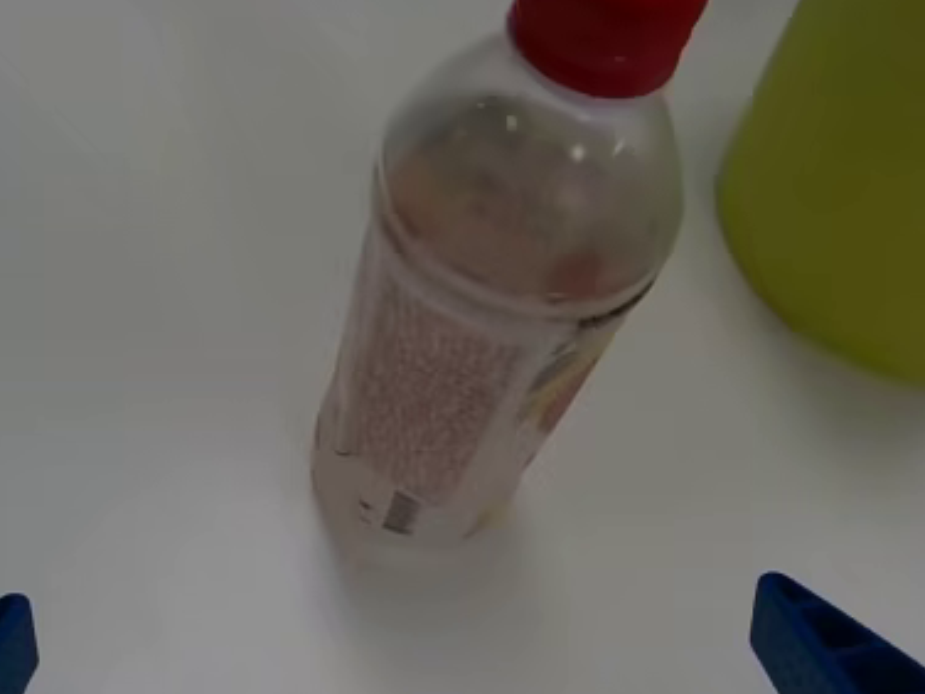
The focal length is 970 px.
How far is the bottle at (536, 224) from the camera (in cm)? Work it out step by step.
Real size ~ 6.3 cm
Edge pixels: (373, 187), (668, 254)
Size in the image = sqrt((668 - 373)**2 + (254 - 187)**2) = 303 px
Depth = focal length * real size / size in the image = 970 * 6.3 / 303 = 20.2 cm
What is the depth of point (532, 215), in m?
0.18
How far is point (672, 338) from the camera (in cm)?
37.7
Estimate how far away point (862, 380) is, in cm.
37.9
